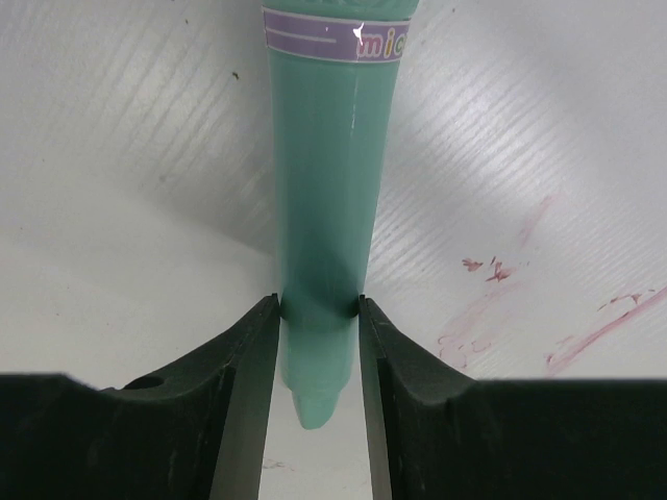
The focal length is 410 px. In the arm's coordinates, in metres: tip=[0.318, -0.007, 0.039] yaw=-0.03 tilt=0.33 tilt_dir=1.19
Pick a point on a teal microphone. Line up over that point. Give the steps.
Teal microphone: pixel (335, 51)
Where the gripper would land: (318, 306)
Offset right in the image ≈ 0.005 m
Offset up in the image ≈ 0.085 m
Image right, in the arm's axes = (cos(yaw), sin(yaw)) = (cos(-0.03), sin(-0.03)) = (1.000, -0.030)
Image up, in the arm's axes = (-sin(yaw), cos(yaw)) = (0.030, 1.000)
Move = offset right × image right + offset up × image up = 0.005 × (1.000, -0.030) + 0.085 × (0.030, 1.000) = (0.008, 0.085) m
New position = tip + move = (0.318, -0.007) + (0.008, 0.085) = (0.326, 0.078) m
Length of the move = √(0.008² + 0.085²) = 0.085 m
Lined up already (within 0.02 m)? 0.085 ≥ 0.02, so no
